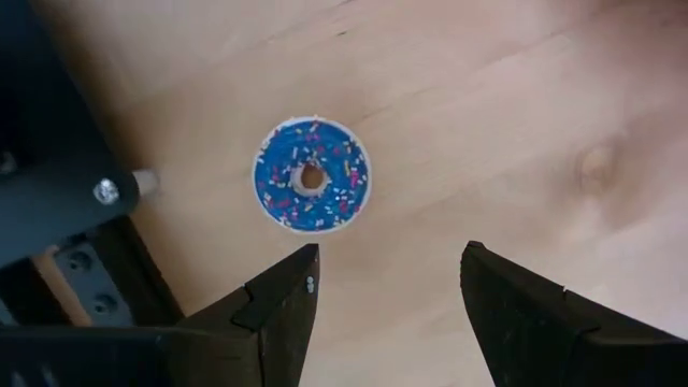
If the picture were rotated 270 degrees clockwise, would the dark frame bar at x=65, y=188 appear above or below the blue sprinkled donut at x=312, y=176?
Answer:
below
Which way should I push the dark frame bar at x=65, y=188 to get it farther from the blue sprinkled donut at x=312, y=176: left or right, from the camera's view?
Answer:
left
